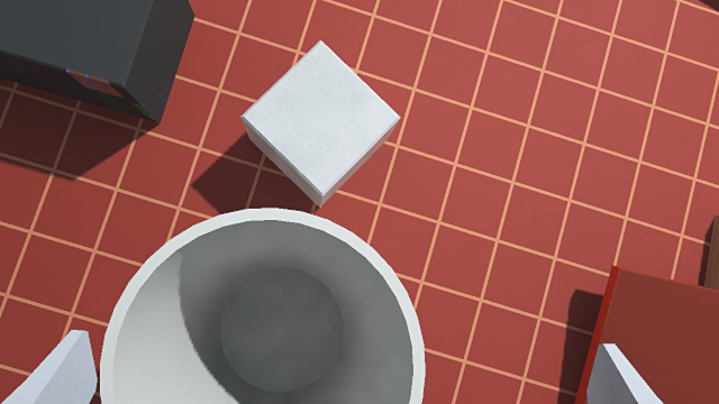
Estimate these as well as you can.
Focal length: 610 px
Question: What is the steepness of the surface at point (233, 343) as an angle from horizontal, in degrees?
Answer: 0

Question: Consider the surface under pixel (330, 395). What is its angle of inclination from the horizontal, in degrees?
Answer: 83

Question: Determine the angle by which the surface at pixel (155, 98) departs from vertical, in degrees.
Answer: 0

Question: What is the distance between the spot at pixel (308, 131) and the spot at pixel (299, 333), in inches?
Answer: 3.3

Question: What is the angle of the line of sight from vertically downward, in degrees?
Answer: 8

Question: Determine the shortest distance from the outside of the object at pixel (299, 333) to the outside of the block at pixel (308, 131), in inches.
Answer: 0.8

